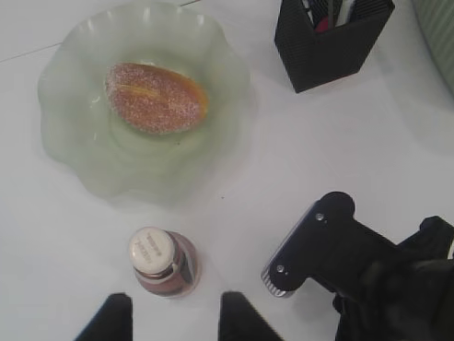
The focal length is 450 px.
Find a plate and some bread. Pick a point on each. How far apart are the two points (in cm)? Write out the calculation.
Plate: pixel (78, 139), depth ≈ 48.5 cm
Bread: pixel (157, 96), depth ≈ 44.8 cm
Difference across the image ≈ 9.3 cm
Depth difference = 48.5 - 44.8 = 3.7 cm
Distance = sqrt(difference across the image^2 + depth difference^2) = sqrt(9.3^2 + 3.7^2) = 10.0 cm
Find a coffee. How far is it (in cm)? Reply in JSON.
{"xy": [163, 263], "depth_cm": 30.9}
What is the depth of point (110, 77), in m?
0.476
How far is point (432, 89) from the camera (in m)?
0.482
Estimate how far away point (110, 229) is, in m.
0.488
